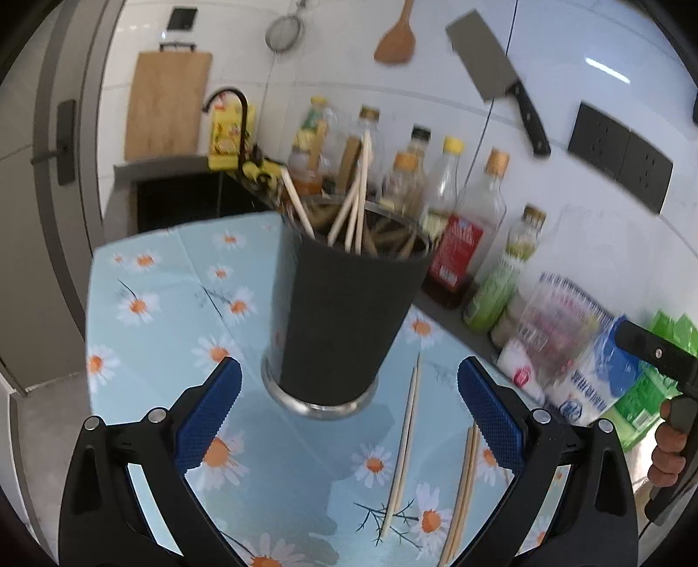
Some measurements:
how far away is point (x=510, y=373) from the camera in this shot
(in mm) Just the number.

298

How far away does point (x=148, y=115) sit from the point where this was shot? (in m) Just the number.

0.517

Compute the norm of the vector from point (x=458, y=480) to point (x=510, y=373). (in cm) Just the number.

17.4

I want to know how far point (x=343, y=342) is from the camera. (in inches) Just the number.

6.8

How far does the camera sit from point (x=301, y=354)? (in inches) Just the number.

7.3

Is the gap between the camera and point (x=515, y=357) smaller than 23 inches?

yes

